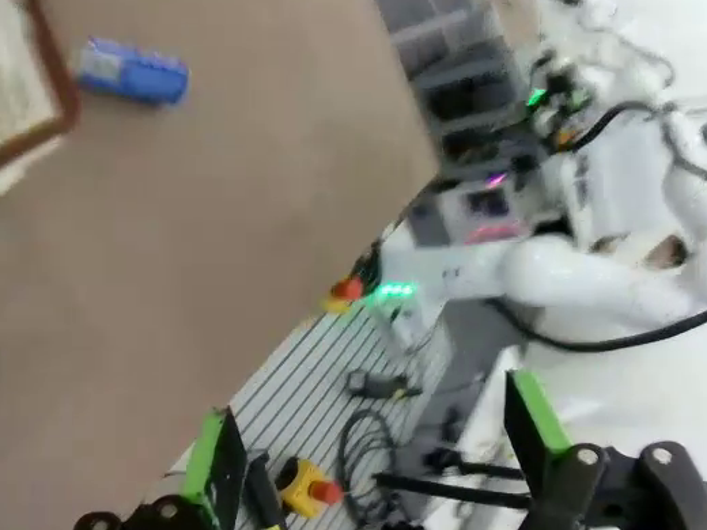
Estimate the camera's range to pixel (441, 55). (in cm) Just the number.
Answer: 321.5
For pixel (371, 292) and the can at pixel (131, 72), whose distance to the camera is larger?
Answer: pixel (371, 292)
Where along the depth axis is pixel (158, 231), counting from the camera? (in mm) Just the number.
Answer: 523
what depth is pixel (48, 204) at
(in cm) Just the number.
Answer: 42.0
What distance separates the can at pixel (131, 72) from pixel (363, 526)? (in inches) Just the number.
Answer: 36.6
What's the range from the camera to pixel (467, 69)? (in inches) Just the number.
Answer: 104.1
